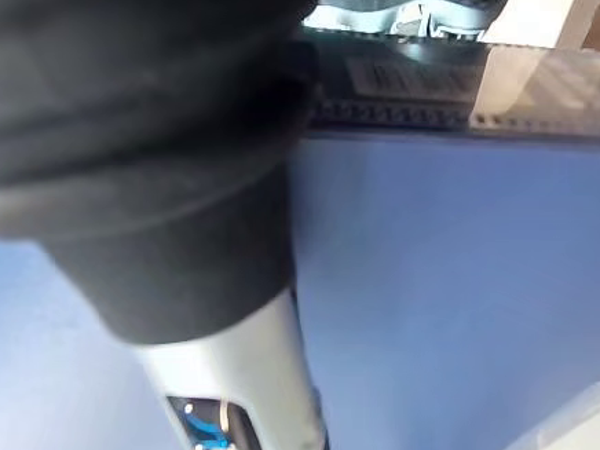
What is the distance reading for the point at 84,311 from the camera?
9.9 cm

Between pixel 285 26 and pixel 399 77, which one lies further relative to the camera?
pixel 399 77

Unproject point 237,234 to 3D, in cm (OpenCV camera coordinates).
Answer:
(-0.9, 0.1, 6.1)

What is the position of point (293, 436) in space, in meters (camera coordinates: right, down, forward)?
(-0.001, 0.046, 0.088)

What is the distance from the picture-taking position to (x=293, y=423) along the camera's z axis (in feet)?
0.282

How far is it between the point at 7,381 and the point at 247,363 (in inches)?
3.64

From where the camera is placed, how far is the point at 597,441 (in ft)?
0.505

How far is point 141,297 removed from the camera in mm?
62

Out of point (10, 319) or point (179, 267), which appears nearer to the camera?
point (179, 267)

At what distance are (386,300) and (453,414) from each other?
0.067 m

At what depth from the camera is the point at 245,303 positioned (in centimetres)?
6.7

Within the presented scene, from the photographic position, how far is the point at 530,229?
87 millimetres

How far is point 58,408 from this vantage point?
13.2 centimetres

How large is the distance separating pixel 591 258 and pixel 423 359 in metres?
0.050

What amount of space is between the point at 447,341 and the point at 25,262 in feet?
0.341

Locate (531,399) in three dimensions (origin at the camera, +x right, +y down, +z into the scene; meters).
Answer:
(0.076, 0.057, 0.132)

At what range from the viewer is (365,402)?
0.130 metres

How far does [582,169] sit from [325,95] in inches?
2.11

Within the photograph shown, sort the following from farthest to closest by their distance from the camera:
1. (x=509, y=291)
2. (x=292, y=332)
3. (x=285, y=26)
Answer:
1. (x=509, y=291)
2. (x=292, y=332)
3. (x=285, y=26)

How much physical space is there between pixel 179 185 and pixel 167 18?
0.060 ft

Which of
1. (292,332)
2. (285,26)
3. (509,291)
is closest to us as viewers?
(285,26)

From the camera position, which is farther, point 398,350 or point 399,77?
point 398,350

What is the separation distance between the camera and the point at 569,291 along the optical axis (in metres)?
0.099
